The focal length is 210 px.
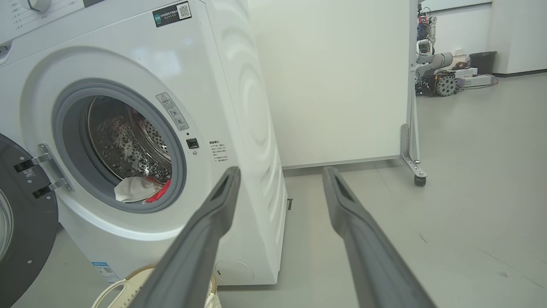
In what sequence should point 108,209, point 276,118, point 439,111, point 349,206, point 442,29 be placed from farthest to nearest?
point 442,29 → point 439,111 → point 276,118 → point 108,209 → point 349,206

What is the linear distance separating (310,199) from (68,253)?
1.152 m

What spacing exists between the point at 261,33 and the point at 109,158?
69.4 cm

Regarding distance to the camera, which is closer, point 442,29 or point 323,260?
point 323,260

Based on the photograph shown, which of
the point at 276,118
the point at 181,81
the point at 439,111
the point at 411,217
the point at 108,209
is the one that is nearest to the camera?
the point at 181,81

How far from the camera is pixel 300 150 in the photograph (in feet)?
3.369

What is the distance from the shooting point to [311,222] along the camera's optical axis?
0.819 metres

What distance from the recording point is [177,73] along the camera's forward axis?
357 mm

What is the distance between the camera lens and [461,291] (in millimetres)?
483

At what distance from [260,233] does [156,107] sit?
352mm

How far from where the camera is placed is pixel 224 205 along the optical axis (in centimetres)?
8.5

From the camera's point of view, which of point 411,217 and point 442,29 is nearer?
point 411,217

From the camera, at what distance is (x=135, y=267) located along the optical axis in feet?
2.024

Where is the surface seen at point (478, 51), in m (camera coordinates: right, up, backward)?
(2.267, 1.293, -2.174)

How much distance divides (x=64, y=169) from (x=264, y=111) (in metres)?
0.576

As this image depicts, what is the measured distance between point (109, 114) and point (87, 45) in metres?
0.292

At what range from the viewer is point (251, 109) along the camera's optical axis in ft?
1.833

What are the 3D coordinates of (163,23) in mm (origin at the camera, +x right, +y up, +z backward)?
(-174, 231, -323)

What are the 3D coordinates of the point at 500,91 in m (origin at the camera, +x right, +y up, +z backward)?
(2.073, 0.706, -1.790)

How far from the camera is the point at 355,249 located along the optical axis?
7.0cm

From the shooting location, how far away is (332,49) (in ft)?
2.655

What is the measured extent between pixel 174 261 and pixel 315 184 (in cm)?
103.0

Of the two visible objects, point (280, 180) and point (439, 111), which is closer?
point (280, 180)
